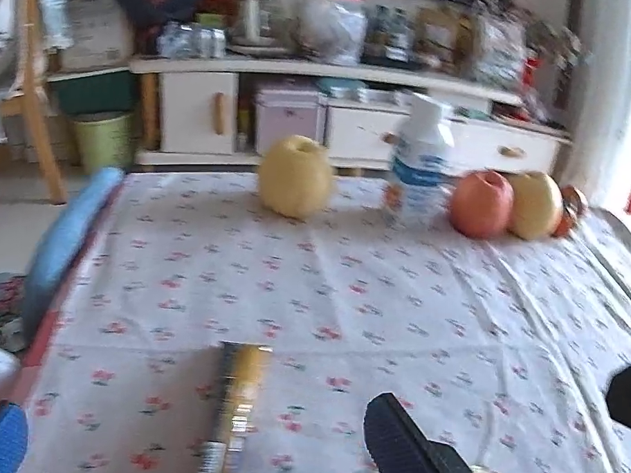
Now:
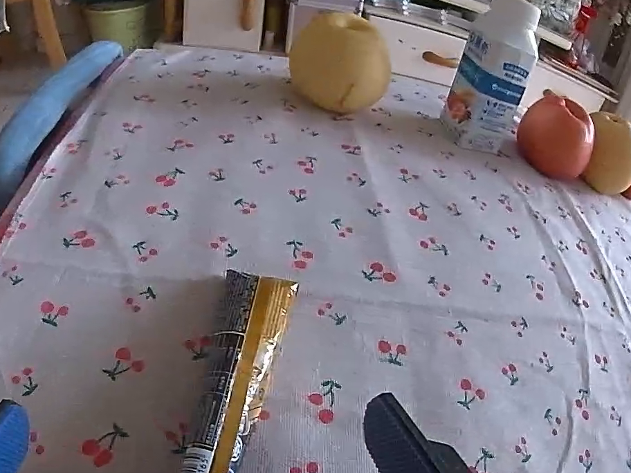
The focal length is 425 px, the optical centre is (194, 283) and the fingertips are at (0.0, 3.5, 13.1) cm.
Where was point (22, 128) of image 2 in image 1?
[57, 243]
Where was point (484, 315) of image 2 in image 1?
[411, 353]
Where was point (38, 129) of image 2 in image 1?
[69, 245]
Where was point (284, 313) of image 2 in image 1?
[262, 366]
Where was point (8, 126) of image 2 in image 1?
[46, 242]
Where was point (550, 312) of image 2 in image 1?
[469, 343]
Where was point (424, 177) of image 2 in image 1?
[363, 260]
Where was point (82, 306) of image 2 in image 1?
[123, 372]
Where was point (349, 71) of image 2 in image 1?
[300, 185]
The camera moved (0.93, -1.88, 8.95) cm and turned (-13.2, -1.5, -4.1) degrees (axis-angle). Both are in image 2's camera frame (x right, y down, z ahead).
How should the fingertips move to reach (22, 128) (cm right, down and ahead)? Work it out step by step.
Same point in image 1: (57, 243)
Lens distortion: too large to triangulate
Depth ≈ 26.1 cm
Right of the camera ≈ -11.8 cm
Down from the camera ≈ -10.7 cm
Offset = (right, down, depth) - fingertips = (-11.8, -10.7, 26.1) - (0.0, 3.5, 13.1) = (-11.8, -14.2, 13.0) cm
Between the fingers? no
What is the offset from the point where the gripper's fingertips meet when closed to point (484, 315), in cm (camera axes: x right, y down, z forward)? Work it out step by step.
Same point in image 1: (411, 353)
Lens distortion: too large to triangulate
Depth ≈ 18.0 cm
Right of the camera ≈ 14.8 cm
Down from the camera ≈ 1.6 cm
Offset = (right, down, depth) - fingertips = (14.8, 1.6, 18.0) - (0.0, 3.5, 13.1) = (14.8, -1.9, 4.9) cm
Between the fingers? no
